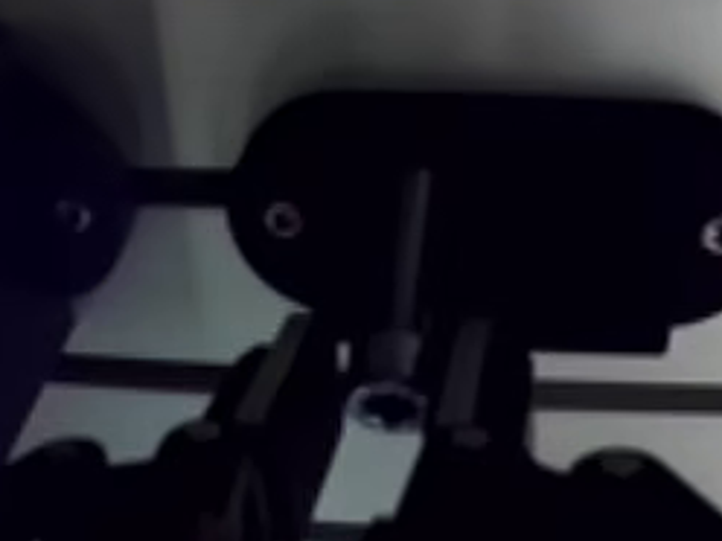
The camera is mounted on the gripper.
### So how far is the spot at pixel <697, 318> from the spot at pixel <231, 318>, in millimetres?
99 millimetres

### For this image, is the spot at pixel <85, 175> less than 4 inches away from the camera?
No

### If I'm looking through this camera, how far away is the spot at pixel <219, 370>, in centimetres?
25.7 centimetres

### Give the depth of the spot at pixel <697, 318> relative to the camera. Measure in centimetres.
20.3 centimetres

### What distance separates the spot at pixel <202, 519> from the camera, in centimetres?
11.9 centimetres

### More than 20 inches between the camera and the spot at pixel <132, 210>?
No

